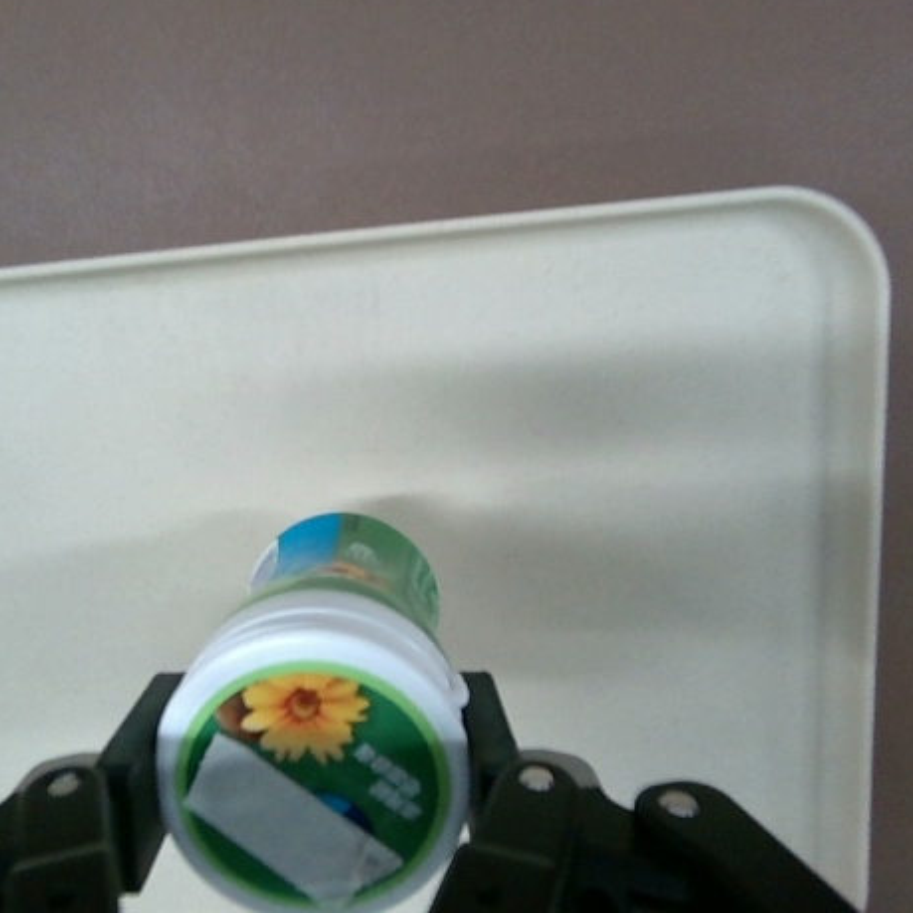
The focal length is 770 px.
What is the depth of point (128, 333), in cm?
24.4
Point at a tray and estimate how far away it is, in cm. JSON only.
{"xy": [12, 484], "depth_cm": 25.5}
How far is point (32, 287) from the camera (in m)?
0.242
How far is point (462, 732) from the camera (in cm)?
12.5
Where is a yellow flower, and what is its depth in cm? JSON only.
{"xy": [299, 713], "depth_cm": 12.4}
